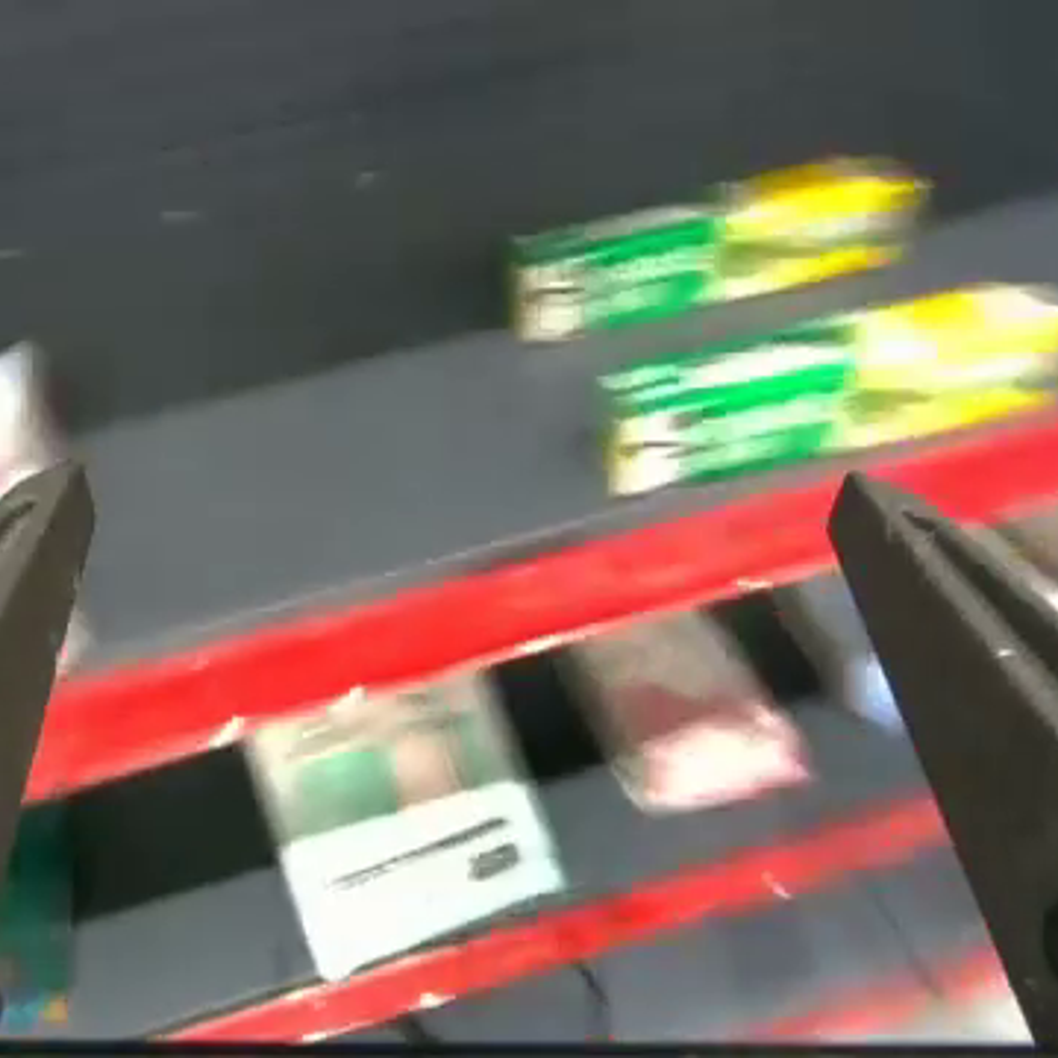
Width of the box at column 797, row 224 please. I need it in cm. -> about 4.6 centimetres
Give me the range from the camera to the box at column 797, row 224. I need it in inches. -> about 17.3 inches
